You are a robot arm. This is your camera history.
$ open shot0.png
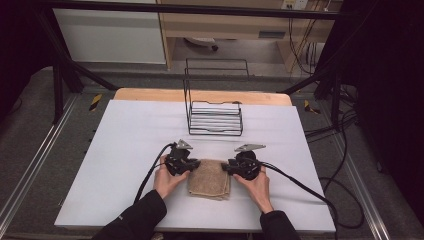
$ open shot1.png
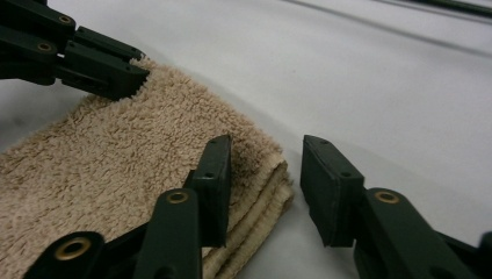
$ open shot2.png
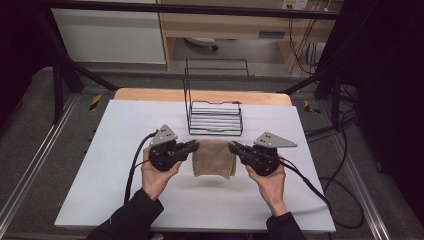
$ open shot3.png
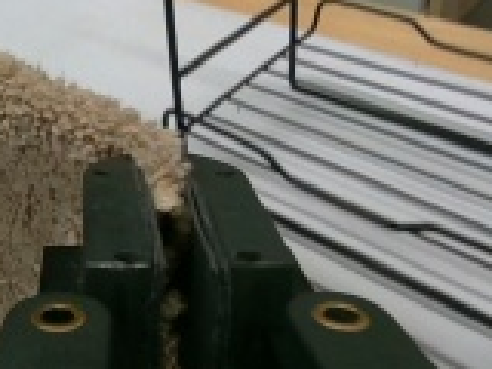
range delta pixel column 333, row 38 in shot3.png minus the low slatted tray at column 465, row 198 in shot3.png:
0.160 m
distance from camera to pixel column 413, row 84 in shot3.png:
0.434 m
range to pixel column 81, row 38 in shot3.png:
0.490 m
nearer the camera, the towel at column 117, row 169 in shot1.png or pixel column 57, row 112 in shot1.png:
the towel at column 117, row 169 in shot1.png
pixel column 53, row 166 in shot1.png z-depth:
0.117 m
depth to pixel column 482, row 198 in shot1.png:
0.094 m
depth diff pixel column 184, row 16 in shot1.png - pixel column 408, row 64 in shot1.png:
0.061 m
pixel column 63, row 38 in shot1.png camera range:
0.133 m
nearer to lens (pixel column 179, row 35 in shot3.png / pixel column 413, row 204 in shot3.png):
pixel column 413, row 204 in shot3.png
